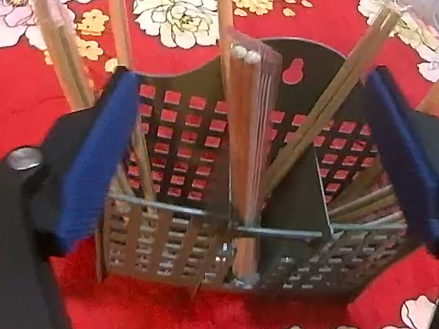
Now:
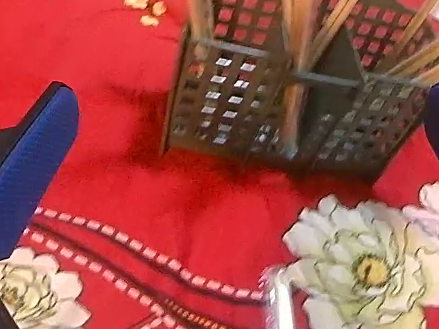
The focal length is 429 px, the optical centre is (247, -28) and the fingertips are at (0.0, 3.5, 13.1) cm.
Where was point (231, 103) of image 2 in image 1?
[168, 247]
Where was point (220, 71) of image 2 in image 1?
[149, 222]
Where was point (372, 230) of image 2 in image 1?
out of view
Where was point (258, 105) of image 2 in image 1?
[200, 251]
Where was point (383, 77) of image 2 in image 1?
[353, 226]
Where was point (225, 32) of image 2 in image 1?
[167, 149]
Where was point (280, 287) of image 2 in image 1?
out of view
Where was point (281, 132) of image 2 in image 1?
[233, 269]
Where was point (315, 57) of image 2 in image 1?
[272, 187]
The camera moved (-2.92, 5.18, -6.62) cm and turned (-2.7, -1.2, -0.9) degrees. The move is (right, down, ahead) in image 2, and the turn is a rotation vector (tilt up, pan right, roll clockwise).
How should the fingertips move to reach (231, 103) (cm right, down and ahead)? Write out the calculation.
Same point in image 1: (168, 247)
Lens distortion: too large to triangulate
Depth by eye ≈ 26.0 cm
Right of the camera ≈ -1.0 cm
Down from the camera ≈ 8.2 cm
Offset = (right, down, depth) - fingertips = (-1.0, 8.2, 26.0) - (0.0, 3.5, 13.1) = (-1.0, 4.7, 12.9) cm
Between the fingers? no
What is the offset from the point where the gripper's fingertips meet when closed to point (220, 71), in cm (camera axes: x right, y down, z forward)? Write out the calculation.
Same point in image 1: (149, 222)
Lens distortion: too large to triangulate
Depth by eye ≈ 24.7 cm
Right of the camera = (x - centre x) · depth / focal length = (220 - 247) · 24.7 / 429 = -1.6 cm
Down from the camera = (y - centre y) · depth / focal length = (71 - (-28)) · 24.7 / 429 = 5.7 cm
Offset = (right, down, depth) - fingertips = (-1.6, 5.7, 24.7) - (0.0, 3.5, 13.1) = (-1.6, 2.2, 11.6) cm
Between the fingers? no
